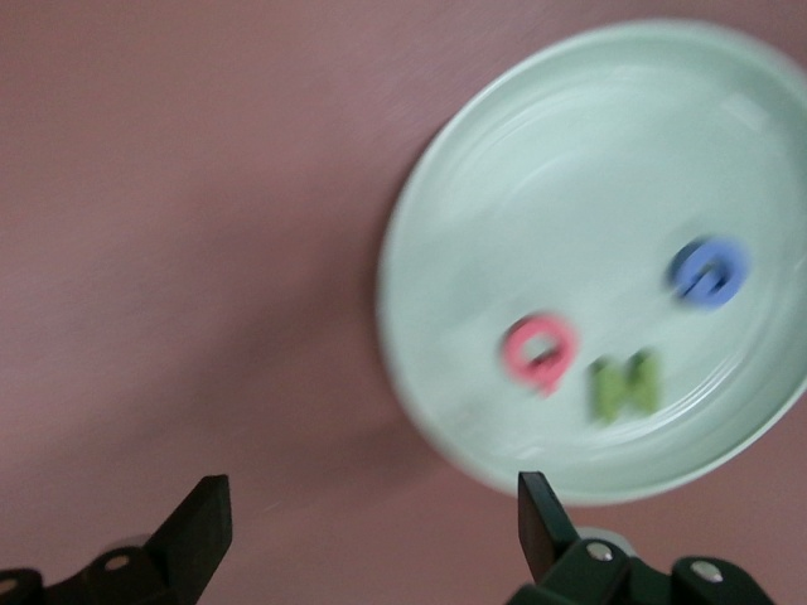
[request] In relation to the red-pink letter @ (541, 352), is the blue letter @ (706, 270) right or left in the image?
[reply] right
[request] In camera terms, the target is the red-pink letter @ (541, 352): what left/right, up/down and forward/back move should the green letter @ (624, 385) make to get there?
[reply] left by 0.042m, then up by 0.016m, then back by 0.005m
[request] In the image, is the green letter @ (624, 385) down or up with respect to the blue letter @ (706, 270)?
[reply] down
